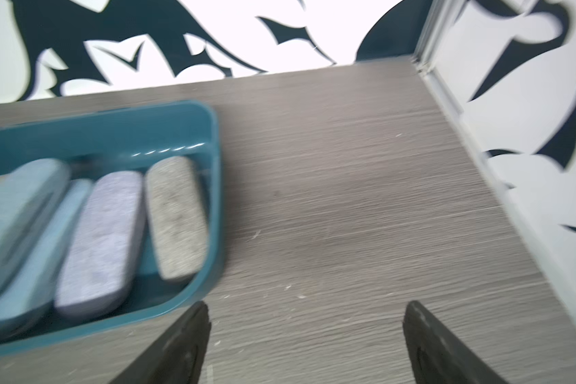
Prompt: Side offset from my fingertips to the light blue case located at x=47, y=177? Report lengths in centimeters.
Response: left 29.7 cm

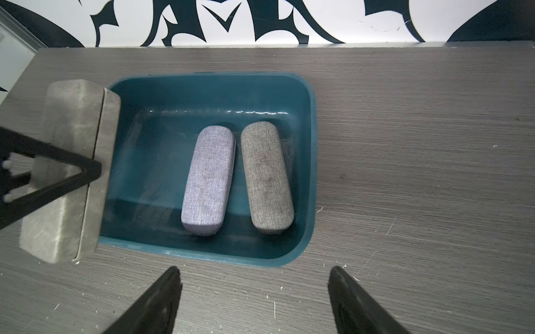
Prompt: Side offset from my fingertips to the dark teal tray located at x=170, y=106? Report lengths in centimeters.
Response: left 17.5 cm

